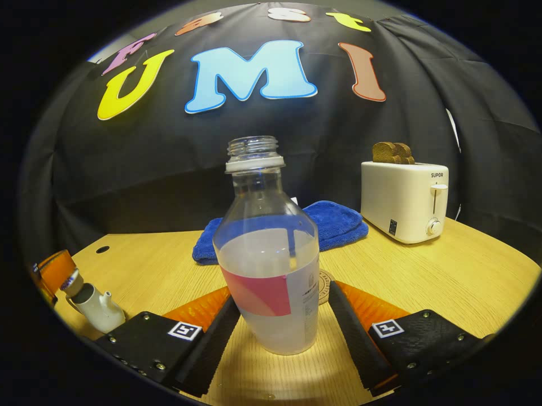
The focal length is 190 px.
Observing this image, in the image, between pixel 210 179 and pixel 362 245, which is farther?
pixel 210 179

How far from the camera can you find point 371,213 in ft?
1.25

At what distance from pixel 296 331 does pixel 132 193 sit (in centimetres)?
57.8

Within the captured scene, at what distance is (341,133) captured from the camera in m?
0.44

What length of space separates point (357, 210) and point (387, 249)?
24.9 cm

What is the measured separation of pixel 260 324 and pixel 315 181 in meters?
0.43

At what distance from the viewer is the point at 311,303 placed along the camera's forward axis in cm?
9.1

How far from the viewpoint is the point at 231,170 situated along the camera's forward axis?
0.278 feet

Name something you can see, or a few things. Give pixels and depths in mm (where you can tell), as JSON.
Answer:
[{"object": "folded blue towel", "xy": [337, 225], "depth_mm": 328}, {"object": "wooden table", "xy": [430, 270]}, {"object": "lid", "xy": [70, 280]}, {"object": "capless water bottle", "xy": [266, 265]}, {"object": "white teapot", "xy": [95, 310]}, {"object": "white toaster", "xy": [405, 200], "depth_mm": 244}]

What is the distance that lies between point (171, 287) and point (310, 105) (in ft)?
1.84

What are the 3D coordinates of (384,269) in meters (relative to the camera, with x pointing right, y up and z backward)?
(0.169, -0.113, -0.212)

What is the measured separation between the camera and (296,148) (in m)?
0.44

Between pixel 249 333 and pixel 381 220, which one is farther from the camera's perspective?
pixel 381 220

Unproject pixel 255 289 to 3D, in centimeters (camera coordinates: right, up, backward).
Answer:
(-0.9, -4.9, -8.0)

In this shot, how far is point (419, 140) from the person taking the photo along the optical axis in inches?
18.01

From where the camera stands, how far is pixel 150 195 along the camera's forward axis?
0.44 meters

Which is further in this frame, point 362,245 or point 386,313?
point 362,245

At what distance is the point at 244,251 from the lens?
80 millimetres
